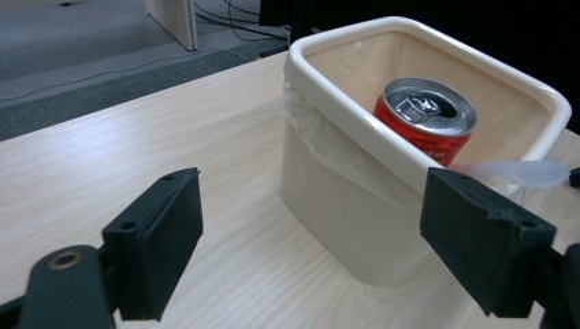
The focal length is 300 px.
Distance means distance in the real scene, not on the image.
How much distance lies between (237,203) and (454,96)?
0.204 metres

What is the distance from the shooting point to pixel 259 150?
34.2 cm

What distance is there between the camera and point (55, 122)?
1.181 meters

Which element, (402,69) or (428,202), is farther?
(402,69)

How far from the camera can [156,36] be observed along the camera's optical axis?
1.711 meters

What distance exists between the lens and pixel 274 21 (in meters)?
1.668

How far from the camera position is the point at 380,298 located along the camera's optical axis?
249 millimetres

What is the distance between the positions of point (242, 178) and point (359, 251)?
0.140 metres

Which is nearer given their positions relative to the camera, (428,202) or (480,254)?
(480,254)

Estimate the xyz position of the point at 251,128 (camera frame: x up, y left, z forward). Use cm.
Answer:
(4.5, 4.8, 36.5)

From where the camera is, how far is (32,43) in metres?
1.504

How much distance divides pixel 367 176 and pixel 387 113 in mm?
39

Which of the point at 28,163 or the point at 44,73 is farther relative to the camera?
the point at 44,73

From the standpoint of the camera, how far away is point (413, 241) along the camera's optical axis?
0.630 feet

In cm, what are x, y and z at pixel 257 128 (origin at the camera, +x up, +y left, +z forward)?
(4.5, 4.0, 36.7)

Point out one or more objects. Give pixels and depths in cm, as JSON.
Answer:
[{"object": "cream plastic bin", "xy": [335, 178], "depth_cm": 20.9}, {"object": "red drink can", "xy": [426, 118], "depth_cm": 16.5}]

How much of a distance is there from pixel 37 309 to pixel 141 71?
1.656 metres

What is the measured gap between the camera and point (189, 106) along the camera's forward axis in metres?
0.378
